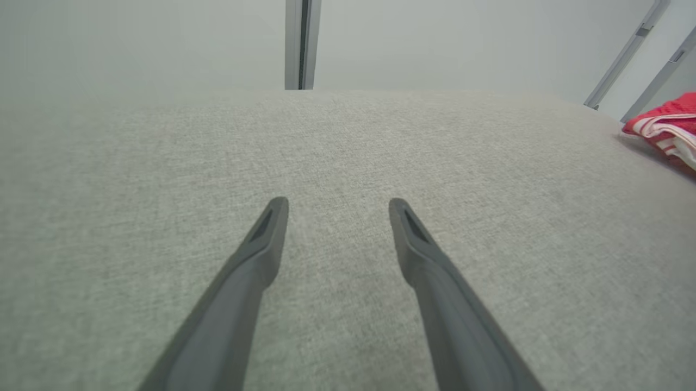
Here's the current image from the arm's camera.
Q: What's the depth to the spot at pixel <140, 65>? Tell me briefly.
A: Roughly 0.443 meters.
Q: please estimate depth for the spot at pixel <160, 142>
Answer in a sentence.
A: I'd estimate 0.170 meters.
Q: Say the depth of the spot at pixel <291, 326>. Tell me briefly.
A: 0.094 meters.
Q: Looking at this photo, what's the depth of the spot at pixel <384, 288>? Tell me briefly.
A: Somewhere near 0.110 meters.
